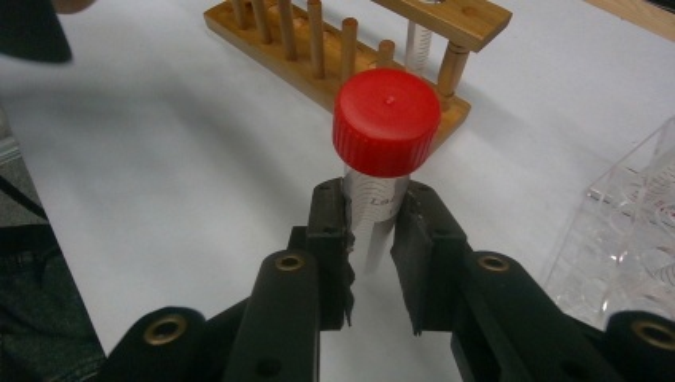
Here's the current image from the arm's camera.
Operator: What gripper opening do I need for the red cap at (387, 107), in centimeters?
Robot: 1.6cm
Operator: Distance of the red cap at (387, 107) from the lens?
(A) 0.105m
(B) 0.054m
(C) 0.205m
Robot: (B)
